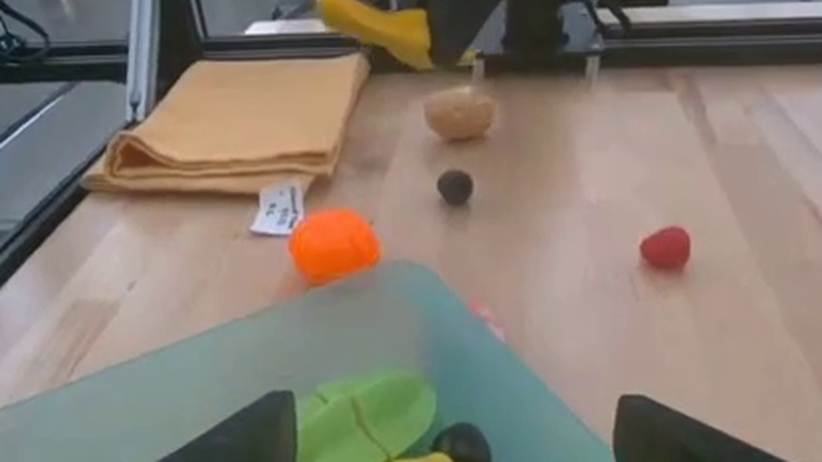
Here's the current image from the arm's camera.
**To set a block down between the red berry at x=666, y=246 and the orange ball in the image, which side of the orange ball should it go on, right or left?**
Right

**If the robot grabbed the tan potato when it meant to grab the red berry, did it err to the right or left?**
Left

**Would the tan potato have a bigger row number than the orange ball in an image array where row 0 is the top?**
No

**If a tool sits on the left side of the orange ball in the camera's view and pushes it sideways, will the orange ball move away from the gripper?**
No

**If rows were numbered upward starting from the bottom edge, which of the orange ball or the tan potato would be in a higher-numbered row?**
The tan potato

